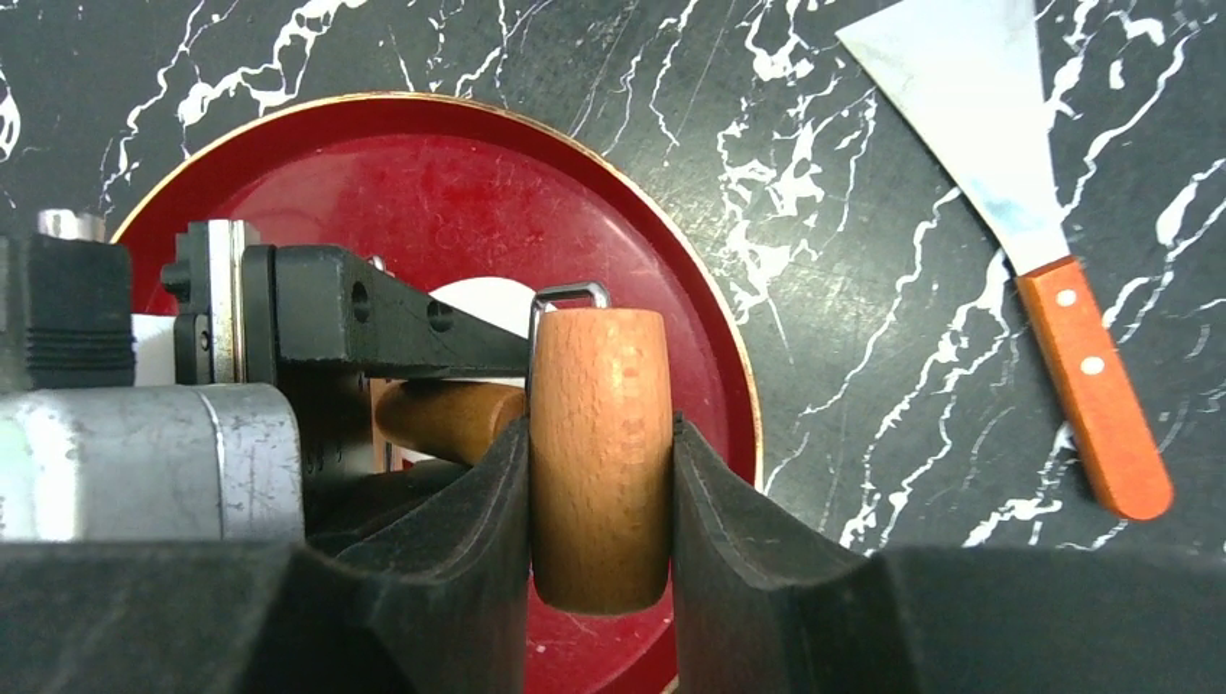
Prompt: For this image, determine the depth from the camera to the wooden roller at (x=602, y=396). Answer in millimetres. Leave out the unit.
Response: 121

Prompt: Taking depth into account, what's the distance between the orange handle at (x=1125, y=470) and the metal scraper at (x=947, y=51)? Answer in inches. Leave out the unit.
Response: 7.5

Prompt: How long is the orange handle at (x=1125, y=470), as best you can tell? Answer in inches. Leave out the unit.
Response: 4.6

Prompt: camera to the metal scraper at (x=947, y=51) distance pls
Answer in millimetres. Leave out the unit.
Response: 259

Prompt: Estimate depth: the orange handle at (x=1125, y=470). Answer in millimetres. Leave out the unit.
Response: 260

